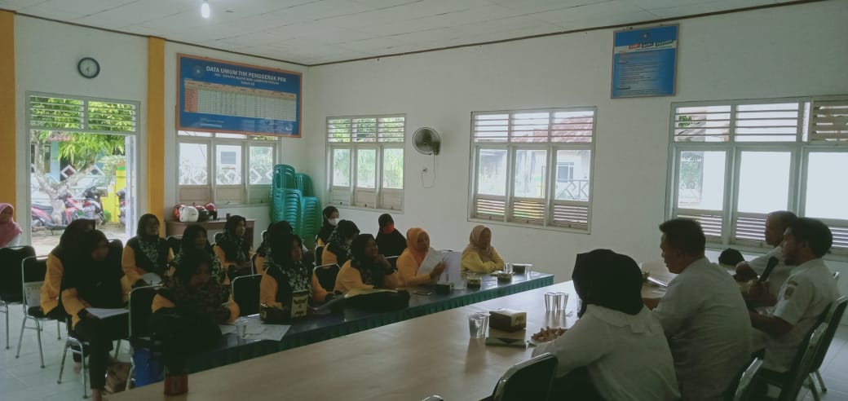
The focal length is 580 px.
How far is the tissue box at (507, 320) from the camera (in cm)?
327.7
